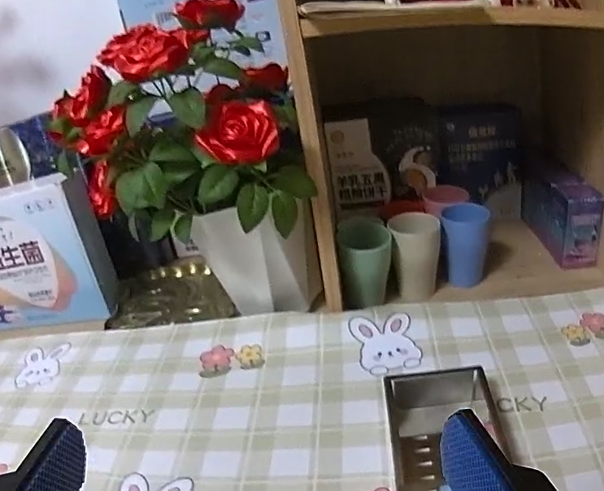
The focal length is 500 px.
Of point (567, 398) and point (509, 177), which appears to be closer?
point (567, 398)

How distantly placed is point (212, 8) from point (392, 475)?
1.657 ft

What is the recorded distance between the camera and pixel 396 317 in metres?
0.592

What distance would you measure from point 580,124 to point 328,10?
47.6 cm

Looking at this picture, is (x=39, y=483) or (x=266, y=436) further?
(x=266, y=436)

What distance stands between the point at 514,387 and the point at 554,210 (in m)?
0.344

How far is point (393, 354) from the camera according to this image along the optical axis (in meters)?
0.546

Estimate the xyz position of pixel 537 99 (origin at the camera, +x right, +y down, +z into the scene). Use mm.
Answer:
(429, -271, 816)

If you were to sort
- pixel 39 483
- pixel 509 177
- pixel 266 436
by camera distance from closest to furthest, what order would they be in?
pixel 39 483, pixel 266 436, pixel 509 177

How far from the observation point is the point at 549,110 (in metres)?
0.793

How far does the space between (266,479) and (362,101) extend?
0.624 m

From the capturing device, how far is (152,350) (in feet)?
2.006

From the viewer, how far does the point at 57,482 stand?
8.8cm

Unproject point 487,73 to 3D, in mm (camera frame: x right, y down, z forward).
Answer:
(327, -305, 806)

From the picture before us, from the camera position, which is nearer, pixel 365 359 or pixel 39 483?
pixel 39 483

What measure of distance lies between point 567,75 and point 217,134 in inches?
22.66

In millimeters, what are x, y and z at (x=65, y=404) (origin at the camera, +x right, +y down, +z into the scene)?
(-282, 187, 532)

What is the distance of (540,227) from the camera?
76.2 cm

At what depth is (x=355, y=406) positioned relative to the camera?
481mm

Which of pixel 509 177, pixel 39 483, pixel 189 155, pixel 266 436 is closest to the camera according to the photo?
pixel 39 483

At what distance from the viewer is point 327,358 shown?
21.76 inches

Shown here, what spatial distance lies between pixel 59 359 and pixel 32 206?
9.10 inches

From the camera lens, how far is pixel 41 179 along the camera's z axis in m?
0.690
